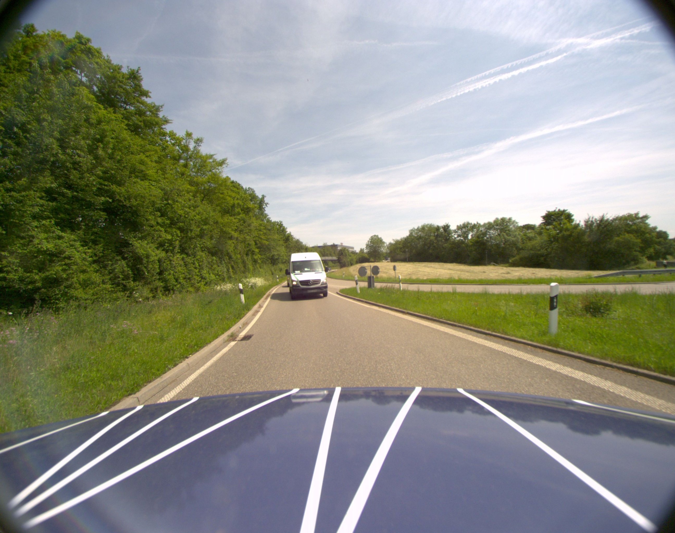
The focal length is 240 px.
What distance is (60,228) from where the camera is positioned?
9441mm

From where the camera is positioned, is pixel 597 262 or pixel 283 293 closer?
pixel 283 293

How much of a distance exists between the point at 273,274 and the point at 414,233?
154 feet

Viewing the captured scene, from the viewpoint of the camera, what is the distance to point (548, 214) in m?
55.1

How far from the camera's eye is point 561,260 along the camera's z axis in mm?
36035

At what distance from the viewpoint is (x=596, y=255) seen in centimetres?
3190

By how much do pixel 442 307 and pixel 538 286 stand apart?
1249 cm

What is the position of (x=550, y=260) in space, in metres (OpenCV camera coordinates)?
(33.25, -1.29, 37.28)

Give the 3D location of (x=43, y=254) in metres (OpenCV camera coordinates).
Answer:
(-10.33, -0.53, 8.29)

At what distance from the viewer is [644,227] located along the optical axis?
142 feet

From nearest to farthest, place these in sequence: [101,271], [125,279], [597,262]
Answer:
[101,271] → [125,279] → [597,262]

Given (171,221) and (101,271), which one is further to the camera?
(171,221)

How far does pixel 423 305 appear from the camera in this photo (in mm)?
8632

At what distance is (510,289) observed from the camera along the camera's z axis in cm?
1518

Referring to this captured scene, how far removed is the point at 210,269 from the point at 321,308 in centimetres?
1390

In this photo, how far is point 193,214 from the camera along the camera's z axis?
15854 mm

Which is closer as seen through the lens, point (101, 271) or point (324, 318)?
point (324, 318)

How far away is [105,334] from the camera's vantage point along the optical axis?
5019mm

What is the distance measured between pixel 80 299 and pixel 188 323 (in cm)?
614

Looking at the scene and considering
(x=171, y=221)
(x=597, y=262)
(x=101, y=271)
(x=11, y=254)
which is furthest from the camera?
(x=597, y=262)

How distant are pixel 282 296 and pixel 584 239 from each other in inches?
1666

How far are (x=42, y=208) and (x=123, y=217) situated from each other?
10.0 feet

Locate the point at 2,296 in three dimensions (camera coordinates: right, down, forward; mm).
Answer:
(-11263, 919, 7933)
